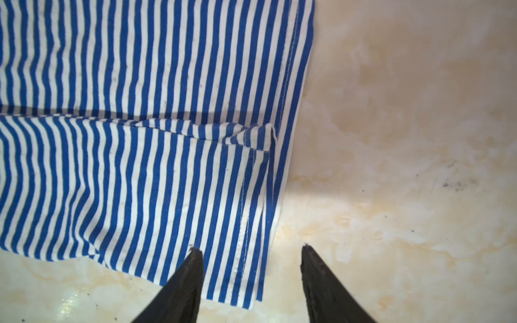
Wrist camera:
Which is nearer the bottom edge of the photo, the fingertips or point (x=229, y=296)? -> Point (x=229, y=296) is nearer the bottom of the photo than the fingertips.
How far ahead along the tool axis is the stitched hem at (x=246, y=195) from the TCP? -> I'd say 5.2 cm.
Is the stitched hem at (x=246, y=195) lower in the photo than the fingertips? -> No.
